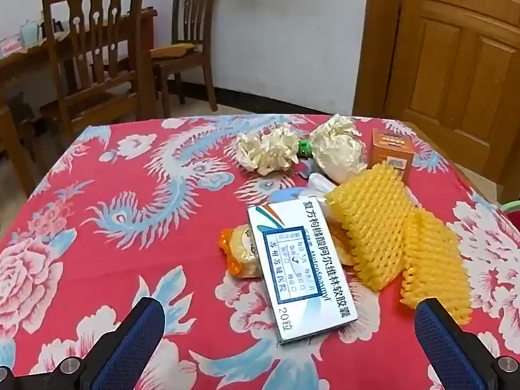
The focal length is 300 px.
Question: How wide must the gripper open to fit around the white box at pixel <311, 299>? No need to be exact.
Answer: 2 in

